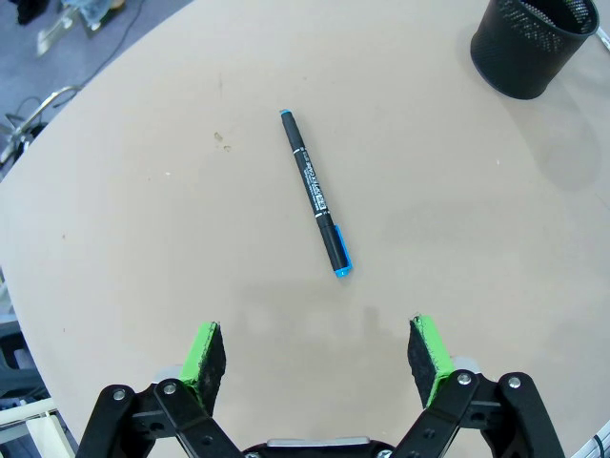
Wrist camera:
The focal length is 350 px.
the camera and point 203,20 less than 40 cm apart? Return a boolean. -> true
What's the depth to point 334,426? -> About 23.4 cm from the camera.
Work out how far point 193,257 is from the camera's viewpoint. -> 26.4 cm from the camera.
